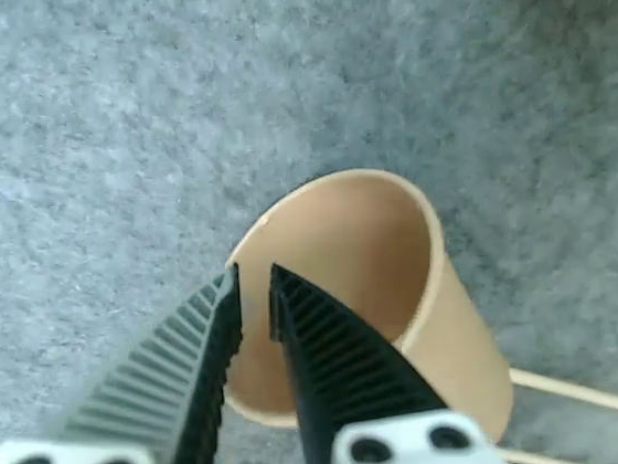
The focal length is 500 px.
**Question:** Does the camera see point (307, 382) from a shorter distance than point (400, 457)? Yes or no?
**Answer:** no

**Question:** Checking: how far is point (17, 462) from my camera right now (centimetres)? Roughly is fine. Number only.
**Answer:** 7

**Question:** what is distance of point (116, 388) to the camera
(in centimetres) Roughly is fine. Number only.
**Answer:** 9

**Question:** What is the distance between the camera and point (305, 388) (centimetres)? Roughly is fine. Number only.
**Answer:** 9

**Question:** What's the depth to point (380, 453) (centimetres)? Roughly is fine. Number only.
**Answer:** 8

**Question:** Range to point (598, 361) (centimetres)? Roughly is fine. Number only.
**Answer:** 23

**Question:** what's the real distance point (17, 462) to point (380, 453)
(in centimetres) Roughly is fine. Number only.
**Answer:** 5

